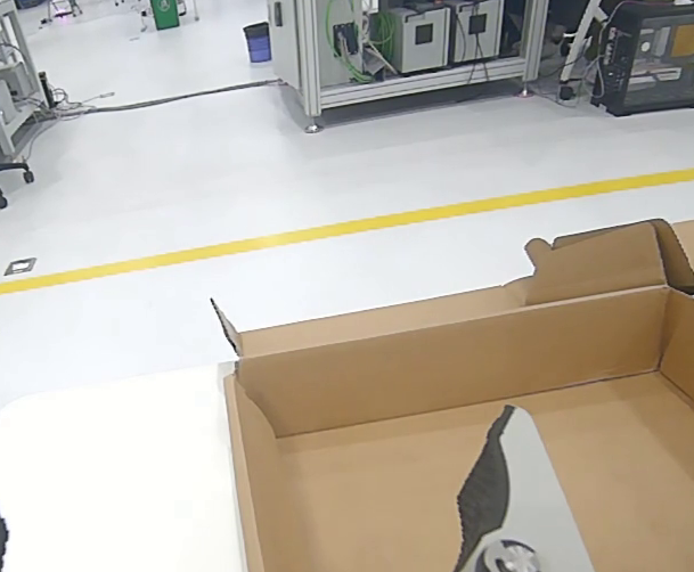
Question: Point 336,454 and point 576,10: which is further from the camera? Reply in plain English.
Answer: Farther: point 576,10

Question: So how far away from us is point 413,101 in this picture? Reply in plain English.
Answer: I'd say 3.41 metres.

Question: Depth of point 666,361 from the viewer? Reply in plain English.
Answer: About 0.45 metres.

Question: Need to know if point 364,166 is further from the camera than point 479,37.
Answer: No

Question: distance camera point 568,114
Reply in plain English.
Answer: I'd estimate 3.10 metres.

